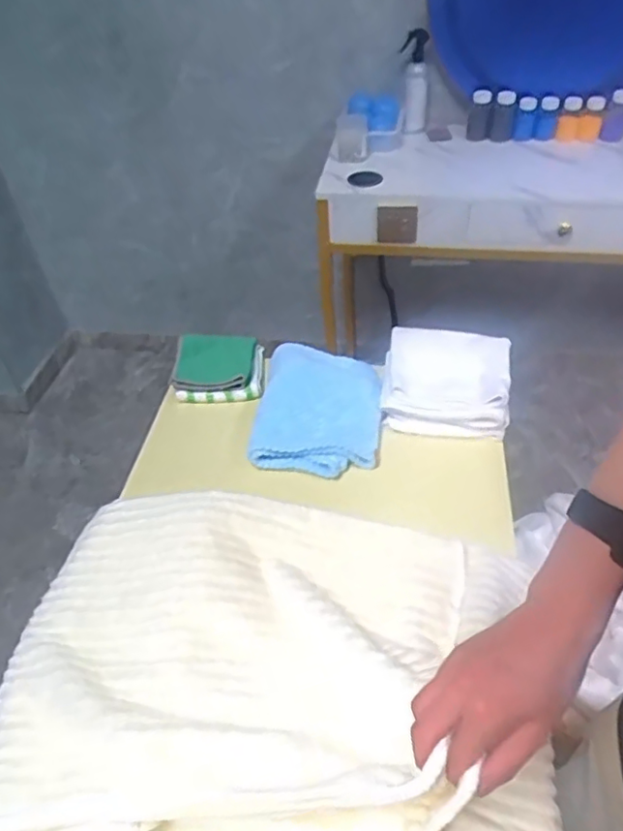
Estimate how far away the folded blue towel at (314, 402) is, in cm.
86.5
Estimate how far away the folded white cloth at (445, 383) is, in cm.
87.0
